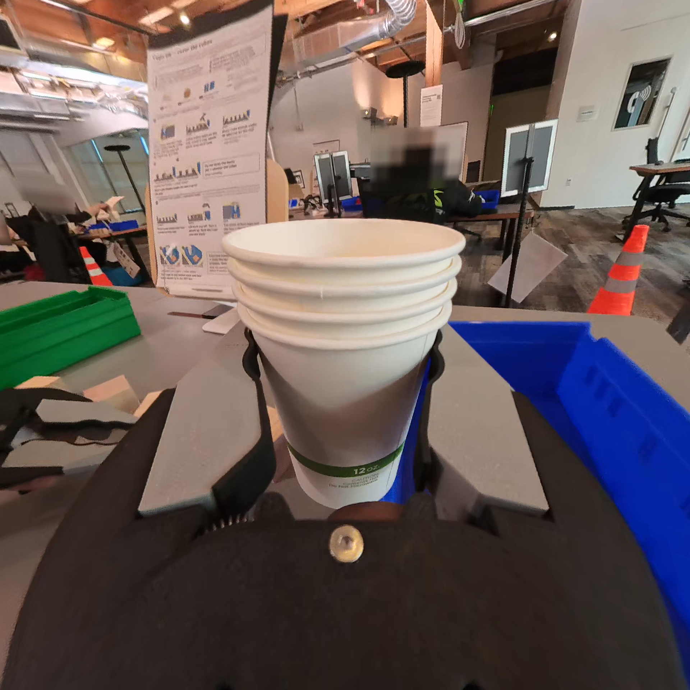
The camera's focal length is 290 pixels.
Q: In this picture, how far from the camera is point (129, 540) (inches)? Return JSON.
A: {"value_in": 2.1}
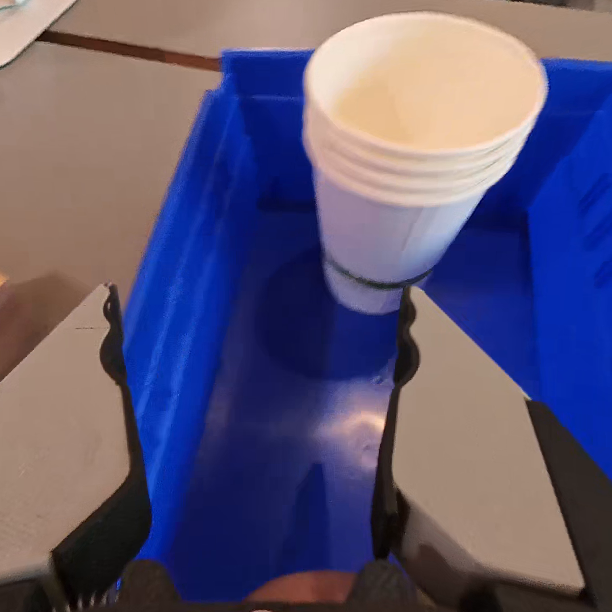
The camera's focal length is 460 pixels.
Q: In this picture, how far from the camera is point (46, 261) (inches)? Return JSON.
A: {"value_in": 12.0}
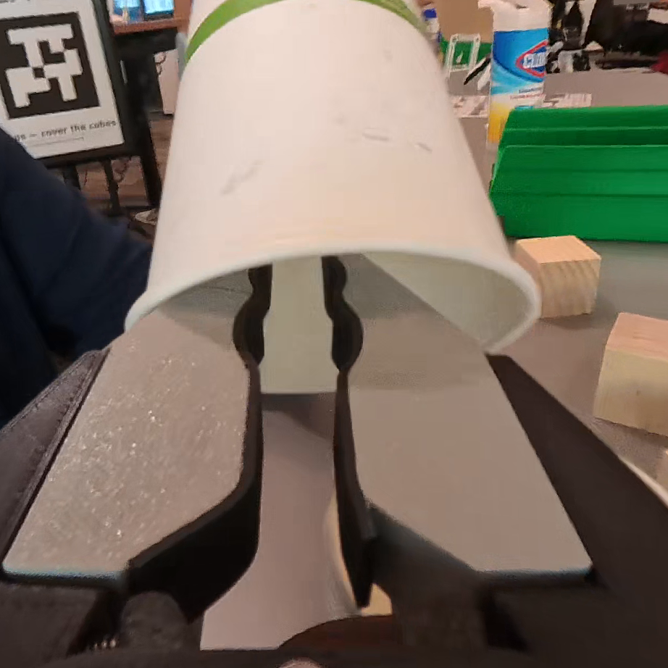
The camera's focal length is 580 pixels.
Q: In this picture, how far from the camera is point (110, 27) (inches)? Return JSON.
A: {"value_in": 36.6}
